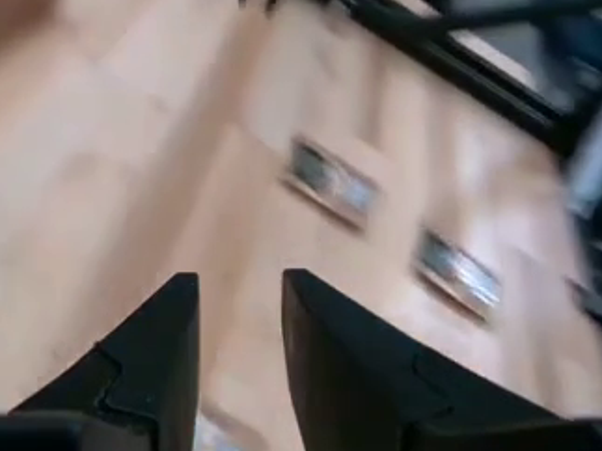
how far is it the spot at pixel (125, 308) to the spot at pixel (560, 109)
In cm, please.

63.2cm

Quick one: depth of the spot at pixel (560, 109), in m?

0.773m

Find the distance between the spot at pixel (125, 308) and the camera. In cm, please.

31.4cm

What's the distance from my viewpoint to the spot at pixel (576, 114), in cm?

75.7cm

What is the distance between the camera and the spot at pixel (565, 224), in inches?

26.5in

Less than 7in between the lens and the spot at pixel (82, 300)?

Nope

